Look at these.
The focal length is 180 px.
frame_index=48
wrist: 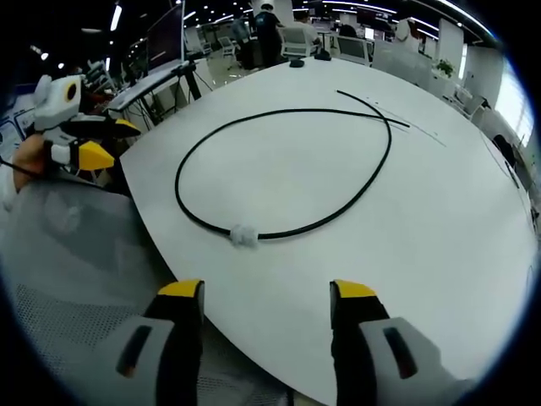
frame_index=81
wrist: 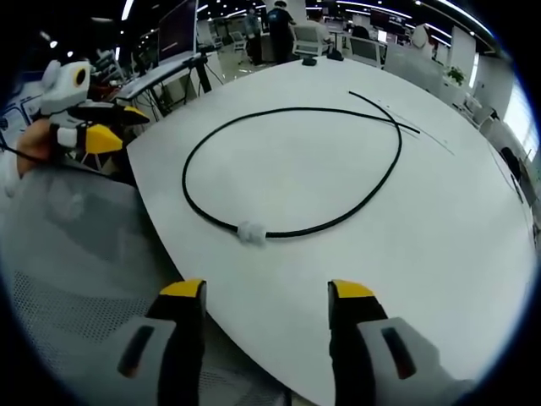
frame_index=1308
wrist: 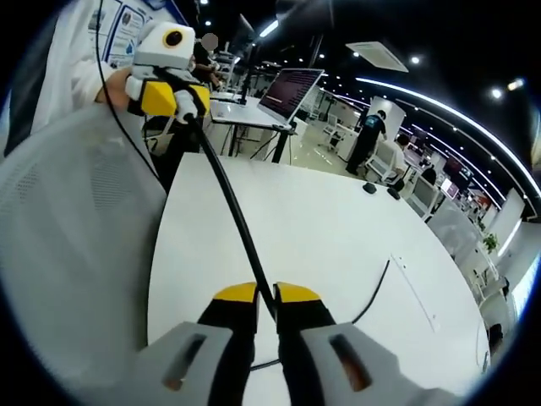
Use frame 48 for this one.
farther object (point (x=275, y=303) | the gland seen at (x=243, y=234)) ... The gland seen at (x=243, y=234).
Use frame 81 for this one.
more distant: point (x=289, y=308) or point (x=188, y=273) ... Point (x=188, y=273).
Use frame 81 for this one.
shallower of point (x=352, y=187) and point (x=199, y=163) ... Point (x=352, y=187).
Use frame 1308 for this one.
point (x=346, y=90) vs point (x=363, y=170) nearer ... Point (x=363, y=170).
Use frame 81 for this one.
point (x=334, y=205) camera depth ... 22 cm.
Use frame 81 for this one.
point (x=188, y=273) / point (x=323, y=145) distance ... 29 cm.
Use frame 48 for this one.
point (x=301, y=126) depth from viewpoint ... 33 cm.
